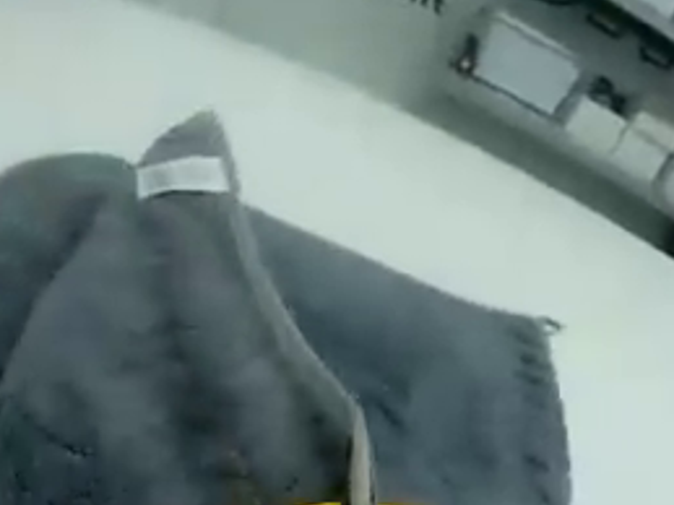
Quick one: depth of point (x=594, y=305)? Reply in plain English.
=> Along the camera's viewing axis, point (x=594, y=305) is 50.2cm out.
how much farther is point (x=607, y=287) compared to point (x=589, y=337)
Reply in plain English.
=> The additional distance from the camera to point (x=607, y=287), beyond point (x=589, y=337), is 12.3cm.
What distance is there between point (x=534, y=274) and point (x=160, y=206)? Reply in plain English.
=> The real-world distance between point (x=534, y=274) and point (x=160, y=206) is approximately 36.3cm.
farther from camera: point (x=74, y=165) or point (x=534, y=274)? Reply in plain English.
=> Between point (x=74, y=165) and point (x=534, y=274), the greater distance from the camera belongs to point (x=534, y=274).
